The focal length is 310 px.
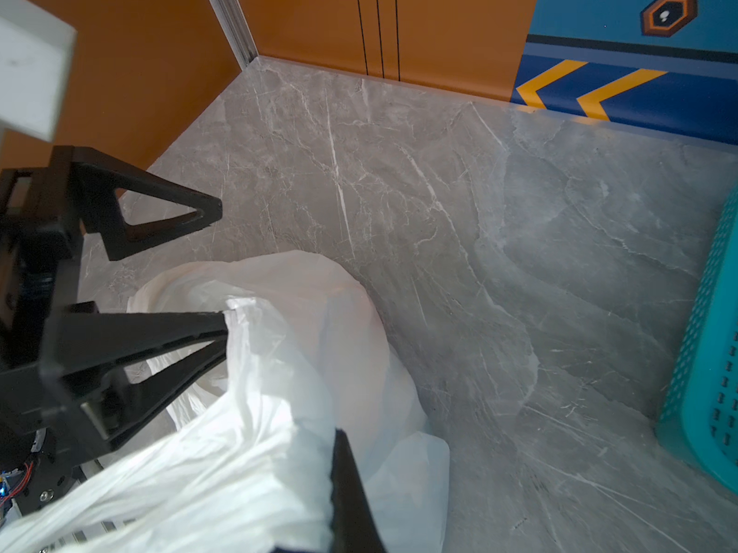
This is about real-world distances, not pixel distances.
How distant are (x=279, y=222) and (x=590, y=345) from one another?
0.411m

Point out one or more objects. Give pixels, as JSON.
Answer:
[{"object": "bag", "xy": [192, 481]}]

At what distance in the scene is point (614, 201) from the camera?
418 millimetres

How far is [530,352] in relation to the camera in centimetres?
35.5

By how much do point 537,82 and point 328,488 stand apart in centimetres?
59.5

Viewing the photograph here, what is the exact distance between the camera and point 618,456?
310 millimetres

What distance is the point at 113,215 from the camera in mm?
168

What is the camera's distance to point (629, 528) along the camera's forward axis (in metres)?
0.289

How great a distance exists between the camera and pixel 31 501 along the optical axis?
33.4cm

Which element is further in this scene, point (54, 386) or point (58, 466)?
point (58, 466)

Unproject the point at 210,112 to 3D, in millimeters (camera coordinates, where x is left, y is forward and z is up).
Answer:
(347, 634, 336)

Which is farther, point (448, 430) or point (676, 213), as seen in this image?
point (676, 213)

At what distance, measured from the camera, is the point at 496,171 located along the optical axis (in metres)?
0.461

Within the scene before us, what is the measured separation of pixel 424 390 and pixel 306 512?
30.1cm

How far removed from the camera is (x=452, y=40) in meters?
0.509

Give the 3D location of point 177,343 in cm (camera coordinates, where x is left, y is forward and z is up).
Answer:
(8.3, 12.6, -2.7)

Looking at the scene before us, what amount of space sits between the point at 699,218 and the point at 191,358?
521mm

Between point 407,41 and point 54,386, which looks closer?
point 54,386
